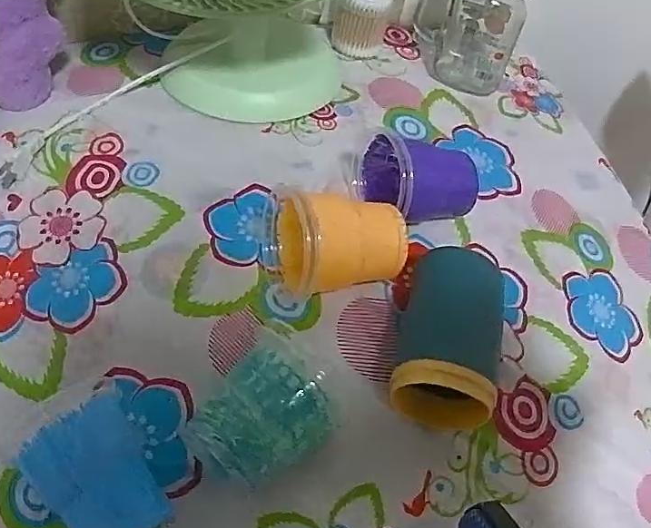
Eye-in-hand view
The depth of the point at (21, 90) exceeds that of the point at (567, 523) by 12.1 centimetres.
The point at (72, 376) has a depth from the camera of 32.3 centimetres.
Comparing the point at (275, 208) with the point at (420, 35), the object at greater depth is the point at (420, 35).
